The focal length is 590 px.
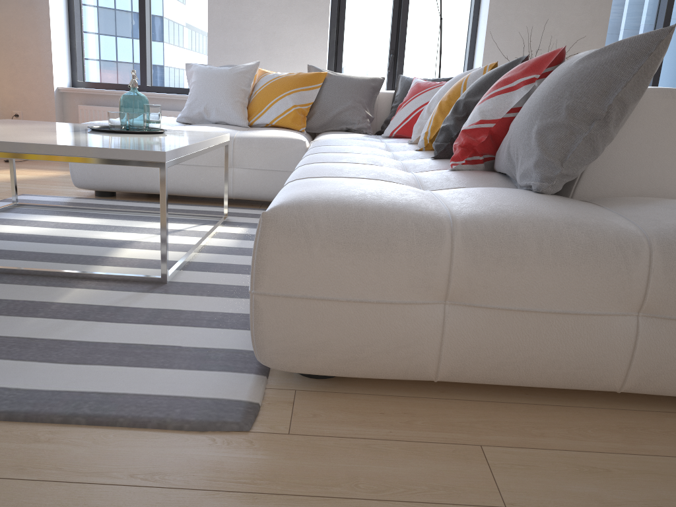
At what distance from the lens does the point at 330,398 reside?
1286 mm

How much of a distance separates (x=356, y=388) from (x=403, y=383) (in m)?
0.12

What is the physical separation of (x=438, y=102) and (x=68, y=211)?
1953 millimetres

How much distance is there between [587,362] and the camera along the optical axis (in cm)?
126

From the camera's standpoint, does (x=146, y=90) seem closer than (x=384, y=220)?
No

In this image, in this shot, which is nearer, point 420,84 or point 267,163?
point 267,163

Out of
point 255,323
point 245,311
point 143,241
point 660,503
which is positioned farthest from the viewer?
point 143,241

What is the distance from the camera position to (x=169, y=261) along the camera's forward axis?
2188mm

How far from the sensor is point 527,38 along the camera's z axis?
4853 mm

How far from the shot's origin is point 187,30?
17.4ft

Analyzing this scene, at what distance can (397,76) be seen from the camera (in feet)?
17.3

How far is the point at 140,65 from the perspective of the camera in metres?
5.25

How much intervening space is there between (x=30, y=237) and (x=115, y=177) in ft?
3.26

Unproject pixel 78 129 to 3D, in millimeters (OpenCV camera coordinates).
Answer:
(-1119, -537, 2528)

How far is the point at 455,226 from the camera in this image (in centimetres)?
122

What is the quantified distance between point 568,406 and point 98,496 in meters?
0.98

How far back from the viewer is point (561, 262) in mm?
1204

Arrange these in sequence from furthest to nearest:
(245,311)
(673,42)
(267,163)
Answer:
1. (673,42)
2. (267,163)
3. (245,311)

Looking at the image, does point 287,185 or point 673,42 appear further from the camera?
point 673,42

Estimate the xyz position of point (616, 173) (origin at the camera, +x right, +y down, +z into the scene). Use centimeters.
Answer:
(79, -23, 166)

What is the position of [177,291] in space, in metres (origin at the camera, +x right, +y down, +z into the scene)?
(-0.51, 0.12, 1.87)

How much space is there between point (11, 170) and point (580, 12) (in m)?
4.37

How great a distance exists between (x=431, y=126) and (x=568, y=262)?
1.59 m
